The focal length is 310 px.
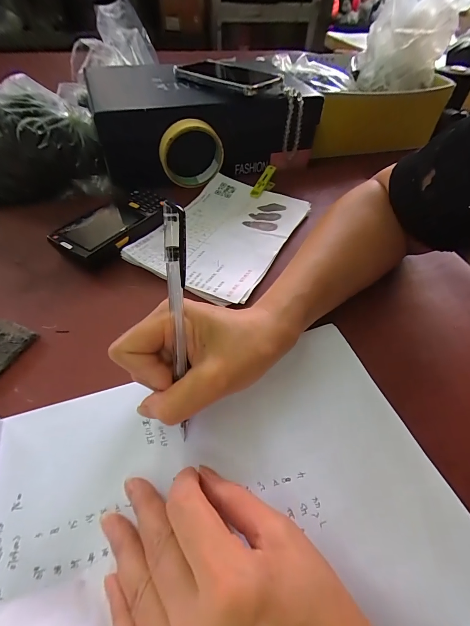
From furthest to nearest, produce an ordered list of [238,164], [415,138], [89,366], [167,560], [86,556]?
1. [415,138]
2. [238,164]
3. [89,366]
4. [86,556]
5. [167,560]

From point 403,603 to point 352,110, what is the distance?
57.7cm

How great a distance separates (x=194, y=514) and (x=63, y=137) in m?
0.450

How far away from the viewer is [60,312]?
1.010 ft

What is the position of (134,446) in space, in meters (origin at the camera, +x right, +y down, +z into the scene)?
(-0.074, 0.098, 0.227)

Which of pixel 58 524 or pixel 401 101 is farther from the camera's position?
pixel 401 101

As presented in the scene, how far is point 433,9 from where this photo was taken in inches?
21.42

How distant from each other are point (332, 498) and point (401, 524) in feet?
0.137

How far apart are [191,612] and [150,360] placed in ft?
0.398

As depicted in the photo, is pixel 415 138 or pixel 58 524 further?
pixel 415 138

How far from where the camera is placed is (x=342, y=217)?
30.2 centimetres

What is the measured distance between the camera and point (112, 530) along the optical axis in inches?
7.31

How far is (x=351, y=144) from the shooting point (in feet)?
1.786

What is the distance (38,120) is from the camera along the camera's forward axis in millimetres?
368

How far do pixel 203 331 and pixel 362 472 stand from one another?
0.146 metres

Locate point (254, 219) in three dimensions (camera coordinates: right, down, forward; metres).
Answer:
(0.025, -0.122, 0.405)

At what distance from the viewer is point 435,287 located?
341mm

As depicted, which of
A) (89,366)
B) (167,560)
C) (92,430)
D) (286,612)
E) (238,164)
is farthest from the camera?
(238,164)

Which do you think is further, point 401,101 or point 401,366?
point 401,101

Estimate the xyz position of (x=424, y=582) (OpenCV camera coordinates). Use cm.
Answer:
(10.9, 15.6, 17.9)

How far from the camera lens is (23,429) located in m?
0.230

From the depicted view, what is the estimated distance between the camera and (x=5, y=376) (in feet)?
0.854

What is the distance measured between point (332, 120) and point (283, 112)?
0.309 ft
